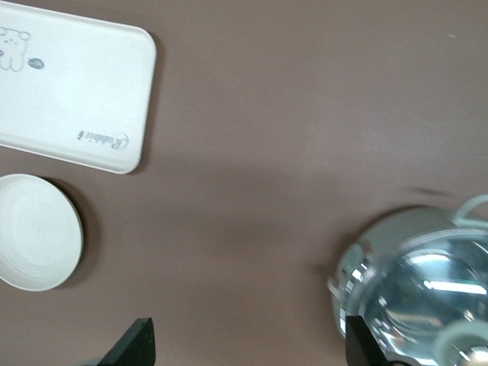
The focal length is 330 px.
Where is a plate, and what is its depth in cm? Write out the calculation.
Location: (40, 221)
Edges: (41, 179), (41, 290)
Apparent span = 290 - 179 = 111 px
Real span: about 18.9 cm
Depth = focal length * real span / apparent span = 330 * 18.9 / 111 = 56.2 cm
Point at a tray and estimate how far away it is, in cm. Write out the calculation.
Location: (77, 73)
Edges: (55, 158), (82, 17)
Apparent span = sqrt((82 - 55)^2 + (158 - 17)^2) = 144 px
Real span: about 22.3 cm
Depth = focal length * real span / apparent span = 330 * 22.3 / 144 = 51.1 cm
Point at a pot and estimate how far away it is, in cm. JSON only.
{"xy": [441, 282], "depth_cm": 43.4}
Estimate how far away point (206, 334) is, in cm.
54.0
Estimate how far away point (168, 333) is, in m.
0.55
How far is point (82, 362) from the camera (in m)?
0.58
